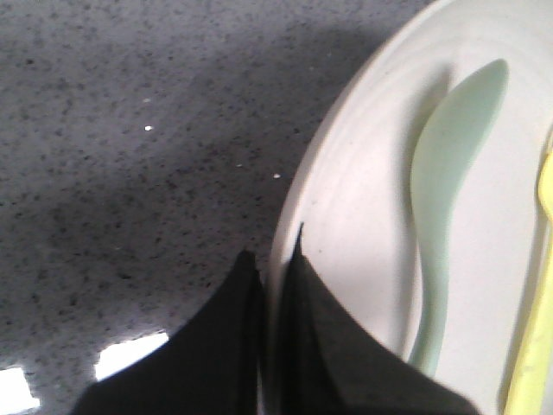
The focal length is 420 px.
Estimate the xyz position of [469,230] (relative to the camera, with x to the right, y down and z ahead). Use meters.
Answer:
(0.089, 0.019, 0.197)

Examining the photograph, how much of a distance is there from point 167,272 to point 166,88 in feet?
0.315

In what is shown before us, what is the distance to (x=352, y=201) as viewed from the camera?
15.9 centimetres

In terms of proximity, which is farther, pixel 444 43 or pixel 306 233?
pixel 444 43

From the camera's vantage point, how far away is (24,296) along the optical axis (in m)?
0.191

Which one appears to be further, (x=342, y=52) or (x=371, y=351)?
(x=342, y=52)

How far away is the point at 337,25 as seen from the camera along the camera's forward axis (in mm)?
274

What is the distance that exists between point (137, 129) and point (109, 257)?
0.065 metres

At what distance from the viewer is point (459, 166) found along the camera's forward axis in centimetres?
18.4

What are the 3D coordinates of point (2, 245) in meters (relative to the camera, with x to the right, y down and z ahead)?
(-0.122, 0.026, 0.190)

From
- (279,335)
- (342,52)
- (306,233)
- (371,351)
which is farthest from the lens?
(342,52)

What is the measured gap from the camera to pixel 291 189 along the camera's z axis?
0.129m

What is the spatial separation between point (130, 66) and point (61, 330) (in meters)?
0.132

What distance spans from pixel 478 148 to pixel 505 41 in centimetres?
4.7

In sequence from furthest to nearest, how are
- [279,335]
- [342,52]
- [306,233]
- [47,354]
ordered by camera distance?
[342,52] → [47,354] → [306,233] → [279,335]

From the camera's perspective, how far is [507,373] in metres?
0.225

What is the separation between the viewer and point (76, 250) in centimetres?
20.1

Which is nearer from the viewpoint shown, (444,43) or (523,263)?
(444,43)

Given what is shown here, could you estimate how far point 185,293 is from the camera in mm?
218

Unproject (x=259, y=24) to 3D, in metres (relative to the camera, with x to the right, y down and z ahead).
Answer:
(-0.010, -0.097, 0.251)

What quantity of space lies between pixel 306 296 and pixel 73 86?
0.174 meters

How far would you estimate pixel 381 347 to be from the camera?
76 millimetres

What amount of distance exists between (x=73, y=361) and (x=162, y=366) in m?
0.159
